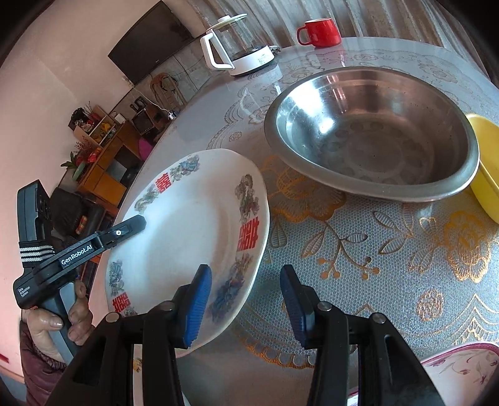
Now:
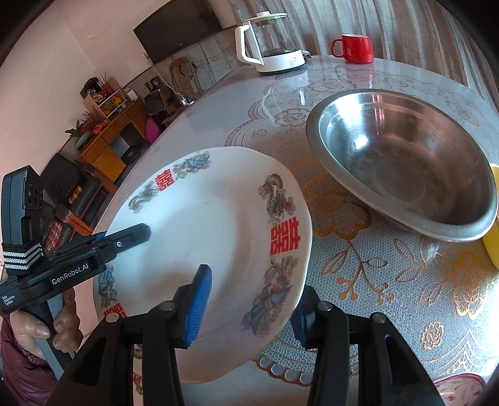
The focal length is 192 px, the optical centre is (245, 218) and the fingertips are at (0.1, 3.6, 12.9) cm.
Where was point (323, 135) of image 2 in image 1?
[282, 125]
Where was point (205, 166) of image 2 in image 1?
[196, 168]
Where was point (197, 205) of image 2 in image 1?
[190, 205]
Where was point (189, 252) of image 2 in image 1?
[183, 248]
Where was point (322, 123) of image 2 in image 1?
[280, 115]
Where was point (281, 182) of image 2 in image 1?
[252, 182]
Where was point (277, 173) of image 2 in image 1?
[249, 173]
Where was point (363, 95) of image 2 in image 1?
[318, 79]
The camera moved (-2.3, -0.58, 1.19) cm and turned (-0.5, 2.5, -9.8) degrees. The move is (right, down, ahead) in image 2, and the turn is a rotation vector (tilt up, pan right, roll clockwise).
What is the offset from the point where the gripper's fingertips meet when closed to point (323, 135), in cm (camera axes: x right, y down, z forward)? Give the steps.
Same point in image 1: (282, 125)
Lens distortion: too large to triangulate
Depth ≈ 12.5 cm
Right of the camera ≈ 5.8 cm
Down from the camera ≈ -6.2 cm
From the fingertips = (right, down, depth) − fingertips = (5.8, -6.2, 12.5) − (0.1, 3.6, 12.9) = (5.7, -9.8, -0.4) cm
Between the fingers? no
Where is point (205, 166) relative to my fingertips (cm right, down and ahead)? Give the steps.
Same point in image 1: (196, 168)
Lens distortion: too large to triangulate
Depth ≈ 17.6 cm
Right of the camera ≈ -3.8 cm
Down from the camera ≈ -4.9 cm
From the fingertips = (right, down, depth) − fingertips = (-3.8, -4.9, 17.6) − (0.1, 3.6, 12.9) = (-3.9, -8.5, 4.7) cm
Between the fingers? no
